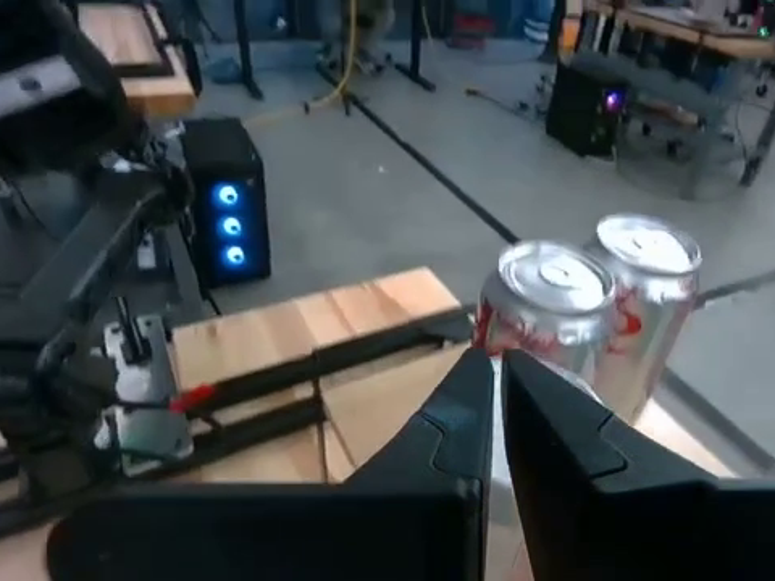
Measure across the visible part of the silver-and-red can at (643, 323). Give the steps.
Physical size: about 11.1 cm
Endpoints: (643, 217), (643, 407)
Apparent size = 407 - 217 = 190 px
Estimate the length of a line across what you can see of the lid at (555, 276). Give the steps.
Physical size: about 5.3 cm
Endpoints: (499, 261), (612, 293)
Apparent size = sqrt((612 - 499)^2 + (293 - 261)^2) = 117 px
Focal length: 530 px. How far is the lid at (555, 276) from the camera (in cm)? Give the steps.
Depth = focal length * physical size / apparent size = 530 * 5.3 / 117 = 24.0 cm
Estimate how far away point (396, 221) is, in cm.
241.6
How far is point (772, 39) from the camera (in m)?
2.587
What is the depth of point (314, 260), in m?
2.099
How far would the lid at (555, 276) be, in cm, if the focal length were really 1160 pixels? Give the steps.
Depth = focal length * physical size / apparent size = 1160 * 5.3 / 117 = 52.5 cm
